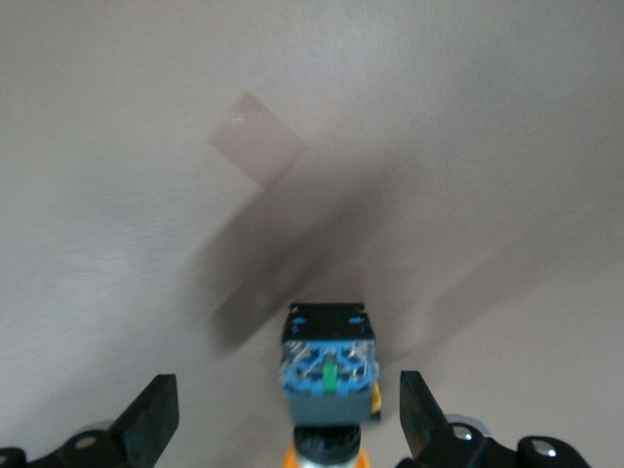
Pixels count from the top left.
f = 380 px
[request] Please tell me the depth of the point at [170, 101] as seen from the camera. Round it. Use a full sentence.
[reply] From the lens, the point at [170, 101] is about 13 centimetres away.
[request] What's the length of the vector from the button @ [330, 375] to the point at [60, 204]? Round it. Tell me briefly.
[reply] Straight-line distance, the button @ [330, 375] to the point at [60, 204]: 12 centimetres.
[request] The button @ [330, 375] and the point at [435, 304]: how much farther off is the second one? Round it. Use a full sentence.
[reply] The front-to-back separation from the button @ [330, 375] back to the point at [435, 304] is 2 centimetres.
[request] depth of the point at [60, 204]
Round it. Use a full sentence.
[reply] The point at [60, 204] lies at roughly 14 centimetres from the camera.
